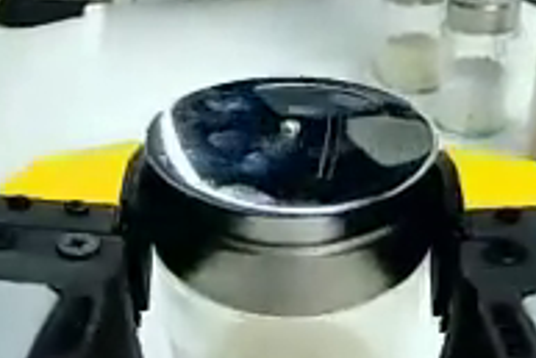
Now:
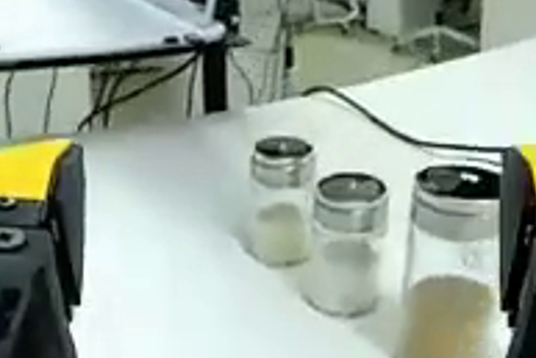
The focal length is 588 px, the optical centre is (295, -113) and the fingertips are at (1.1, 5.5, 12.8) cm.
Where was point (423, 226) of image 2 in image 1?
out of view
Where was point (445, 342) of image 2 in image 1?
out of view
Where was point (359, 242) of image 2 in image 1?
[489, 55]
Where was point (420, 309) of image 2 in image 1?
out of view
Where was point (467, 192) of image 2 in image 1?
out of view
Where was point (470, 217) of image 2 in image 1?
out of view
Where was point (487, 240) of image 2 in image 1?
out of view
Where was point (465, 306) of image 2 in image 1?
out of view
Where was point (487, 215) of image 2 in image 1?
out of view
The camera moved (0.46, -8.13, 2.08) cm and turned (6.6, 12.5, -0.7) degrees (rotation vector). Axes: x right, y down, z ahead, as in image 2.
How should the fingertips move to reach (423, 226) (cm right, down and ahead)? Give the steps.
Same point in image 1: out of view, so can't triangulate
Depth by eye ~ 24.9 cm
Right of the camera ~ 6.3 cm
Down from the camera ~ 16.7 cm
Offset = (right, down, depth) - fingertips = (6.3, 16.7, 24.9) - (1.1, 5.5, 12.8) = (5.2, 11.2, 12.1) cm
Between the fingers? no
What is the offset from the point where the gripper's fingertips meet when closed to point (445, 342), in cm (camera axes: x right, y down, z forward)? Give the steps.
Same point in image 1: out of view, so can't triangulate
Depth by eye ~ 23.2 cm
Right of the camera ~ 7.9 cm
Down from the camera ~ 24.0 cm
Offset = (right, down, depth) - fingertips = (7.9, 24.0, 23.2) - (1.1, 5.5, 12.8) = (6.8, 18.5, 10.4) cm
Between the fingers? no
